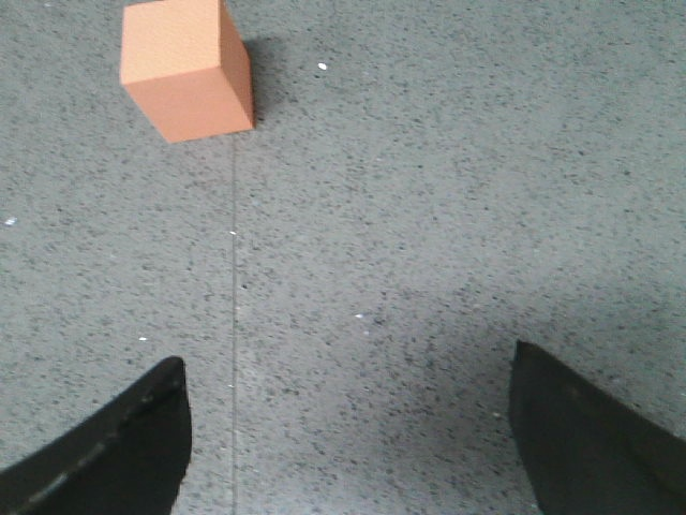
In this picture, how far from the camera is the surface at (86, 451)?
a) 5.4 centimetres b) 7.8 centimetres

b

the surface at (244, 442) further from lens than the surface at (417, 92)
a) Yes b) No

b

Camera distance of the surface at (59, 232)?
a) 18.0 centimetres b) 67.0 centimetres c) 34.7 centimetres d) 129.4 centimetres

c

